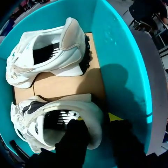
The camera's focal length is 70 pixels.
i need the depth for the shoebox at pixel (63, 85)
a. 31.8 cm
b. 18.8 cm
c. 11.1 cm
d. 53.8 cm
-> b. 18.8 cm
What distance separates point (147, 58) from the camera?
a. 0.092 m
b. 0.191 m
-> b. 0.191 m
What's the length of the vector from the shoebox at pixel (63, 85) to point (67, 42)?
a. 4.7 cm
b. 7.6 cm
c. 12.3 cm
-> c. 12.3 cm
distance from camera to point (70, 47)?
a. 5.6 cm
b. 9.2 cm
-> b. 9.2 cm
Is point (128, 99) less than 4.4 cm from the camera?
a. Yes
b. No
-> b. No
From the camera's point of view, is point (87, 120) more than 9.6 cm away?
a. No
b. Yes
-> a. No
